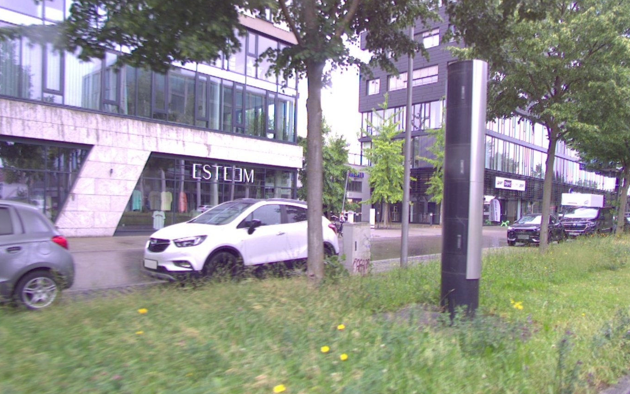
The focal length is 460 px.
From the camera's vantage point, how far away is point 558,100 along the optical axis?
45.3 feet

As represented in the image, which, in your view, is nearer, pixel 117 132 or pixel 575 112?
pixel 575 112

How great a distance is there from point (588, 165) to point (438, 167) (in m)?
10.4

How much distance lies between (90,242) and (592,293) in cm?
1435

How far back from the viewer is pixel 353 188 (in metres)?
44.5

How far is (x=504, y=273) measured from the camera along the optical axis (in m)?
9.17

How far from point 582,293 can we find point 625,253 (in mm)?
7984

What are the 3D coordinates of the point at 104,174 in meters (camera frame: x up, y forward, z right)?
(0.81, 17.41, -8.09)

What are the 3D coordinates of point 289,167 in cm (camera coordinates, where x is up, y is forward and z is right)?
(153, 2443, -135)

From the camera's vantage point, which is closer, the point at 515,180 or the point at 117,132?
the point at 117,132

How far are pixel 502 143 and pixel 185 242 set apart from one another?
138 feet

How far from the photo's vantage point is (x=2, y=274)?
18.6 feet

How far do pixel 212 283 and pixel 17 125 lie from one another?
13.0m

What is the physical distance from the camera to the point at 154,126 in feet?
61.8

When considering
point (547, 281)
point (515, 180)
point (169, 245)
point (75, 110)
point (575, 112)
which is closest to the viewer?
point (169, 245)

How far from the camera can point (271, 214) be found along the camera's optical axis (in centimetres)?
885

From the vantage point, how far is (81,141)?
16816mm

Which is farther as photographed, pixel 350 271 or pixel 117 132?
pixel 117 132

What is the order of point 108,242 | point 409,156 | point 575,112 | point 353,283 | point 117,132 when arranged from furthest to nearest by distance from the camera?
1. point 117,132
2. point 108,242
3. point 575,112
4. point 409,156
5. point 353,283

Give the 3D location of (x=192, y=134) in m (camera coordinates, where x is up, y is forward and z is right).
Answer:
(2.62, 20.09, -5.39)

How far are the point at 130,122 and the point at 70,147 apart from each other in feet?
7.96

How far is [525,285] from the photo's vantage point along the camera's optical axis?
773 cm

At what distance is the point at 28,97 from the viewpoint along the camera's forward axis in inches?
622
